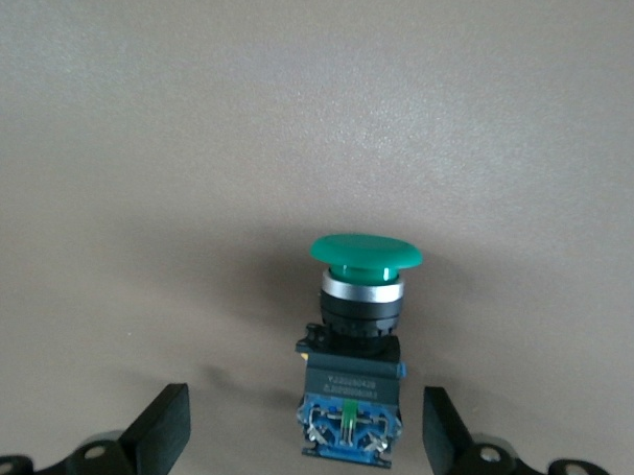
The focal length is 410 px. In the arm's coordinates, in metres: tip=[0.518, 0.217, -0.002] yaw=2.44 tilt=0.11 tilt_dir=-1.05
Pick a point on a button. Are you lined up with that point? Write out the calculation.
Button: pixel (355, 343)
Going straight down, the gripper lands at: (310, 397)
Gap right in the picture ≈ 0.019 m
Gap up in the picture ≈ 0.030 m
Picture right, in the arm's axes = (cos(yaw), sin(yaw)) = (cos(2.44), sin(2.44)) = (-0.764, 0.645)
Picture up, in the arm's axes = (-sin(yaw), cos(yaw)) = (-0.645, -0.764)
Move = gap right · picture right + gap up · picture up = 0.019 · (-0.764, 0.645) + 0.030 · (-0.645, -0.764) = (-0.034, -0.011) m
Target = tip + move = (0.518, 0.217) + (-0.034, -0.011) = (0.484, 0.206) m
Length of the move = √((-0.034)² + (-0.011)²) = 0.036 m
Lined up (within 0.02 m)? 0.036 ≥ 0.02, so no
